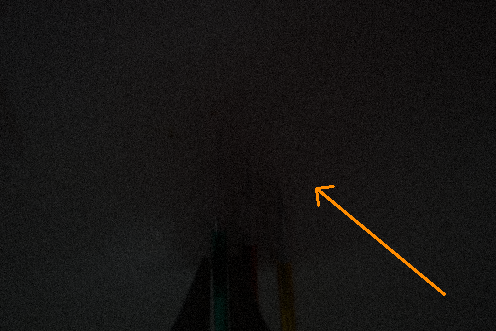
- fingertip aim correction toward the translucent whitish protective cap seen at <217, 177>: 0 cm left; 4 cm up
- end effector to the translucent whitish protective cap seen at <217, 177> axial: 2 cm
